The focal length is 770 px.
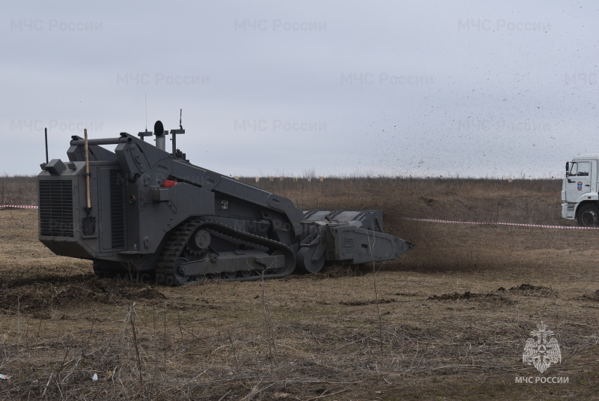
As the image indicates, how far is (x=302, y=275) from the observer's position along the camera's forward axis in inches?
554

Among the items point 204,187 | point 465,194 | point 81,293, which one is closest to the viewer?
point 81,293

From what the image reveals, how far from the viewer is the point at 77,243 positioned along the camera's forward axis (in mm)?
11312

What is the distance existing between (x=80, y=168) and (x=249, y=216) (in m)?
3.51

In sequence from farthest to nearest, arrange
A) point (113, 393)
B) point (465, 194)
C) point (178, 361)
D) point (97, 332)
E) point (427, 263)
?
point (465, 194) > point (427, 263) > point (97, 332) > point (178, 361) > point (113, 393)

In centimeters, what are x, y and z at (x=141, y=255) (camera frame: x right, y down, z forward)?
(-251, 88, 1227)

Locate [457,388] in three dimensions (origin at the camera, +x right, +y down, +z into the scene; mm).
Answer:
(1171, 1397, 5719)

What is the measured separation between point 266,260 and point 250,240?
46cm

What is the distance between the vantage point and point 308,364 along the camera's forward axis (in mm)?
6453

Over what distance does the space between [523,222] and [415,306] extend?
1973 cm

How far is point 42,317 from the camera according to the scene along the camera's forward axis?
9062 mm

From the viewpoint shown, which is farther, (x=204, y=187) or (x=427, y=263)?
(x=427, y=263)

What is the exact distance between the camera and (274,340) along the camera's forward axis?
720 cm

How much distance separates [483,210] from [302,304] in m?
23.5

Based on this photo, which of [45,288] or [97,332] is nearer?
[97,332]

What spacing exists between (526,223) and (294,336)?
2162 centimetres

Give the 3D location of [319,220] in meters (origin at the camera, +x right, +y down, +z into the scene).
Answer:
(0.40, 0.40, 15.37)

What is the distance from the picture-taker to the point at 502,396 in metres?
5.55

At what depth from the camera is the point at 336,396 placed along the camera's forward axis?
5.55 metres

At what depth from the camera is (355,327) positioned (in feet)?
27.0

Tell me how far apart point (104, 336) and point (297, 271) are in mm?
6789

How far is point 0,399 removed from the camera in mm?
5441

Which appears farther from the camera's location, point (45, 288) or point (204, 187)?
point (204, 187)
